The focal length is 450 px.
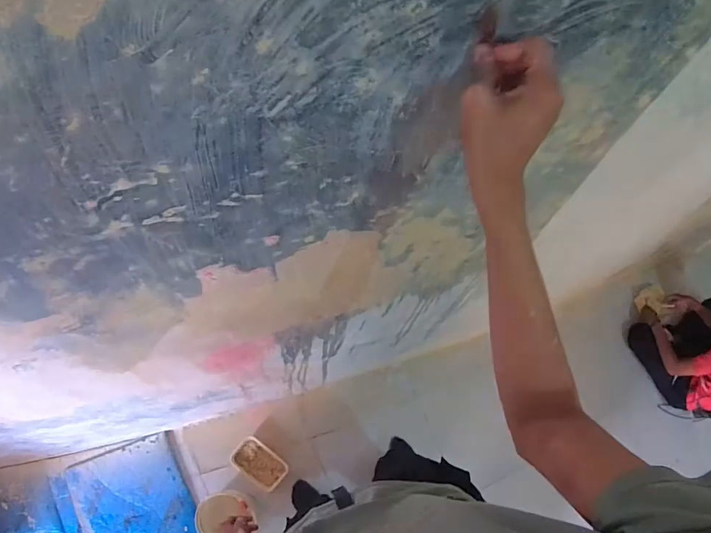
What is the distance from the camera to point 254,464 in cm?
132.0

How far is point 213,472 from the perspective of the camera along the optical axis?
132.3 cm

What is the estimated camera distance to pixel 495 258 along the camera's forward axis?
0.355 meters

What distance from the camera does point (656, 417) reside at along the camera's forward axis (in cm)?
156.0

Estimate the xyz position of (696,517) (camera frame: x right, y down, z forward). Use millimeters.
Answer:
(195, 151, 176)

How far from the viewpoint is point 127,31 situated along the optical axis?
211 mm

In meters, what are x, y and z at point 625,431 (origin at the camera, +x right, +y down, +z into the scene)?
(1.184, 0.747, 1.641)

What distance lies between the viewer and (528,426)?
1.215 ft

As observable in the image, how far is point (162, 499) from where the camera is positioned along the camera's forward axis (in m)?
1.237

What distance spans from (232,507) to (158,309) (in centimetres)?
84.4

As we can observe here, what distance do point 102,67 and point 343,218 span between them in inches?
12.76

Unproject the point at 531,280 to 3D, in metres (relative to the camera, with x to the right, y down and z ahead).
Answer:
(0.142, 0.011, 0.345)

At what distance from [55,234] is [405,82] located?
0.336 m

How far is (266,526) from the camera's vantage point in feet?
3.691

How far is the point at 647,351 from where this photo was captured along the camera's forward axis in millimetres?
1568
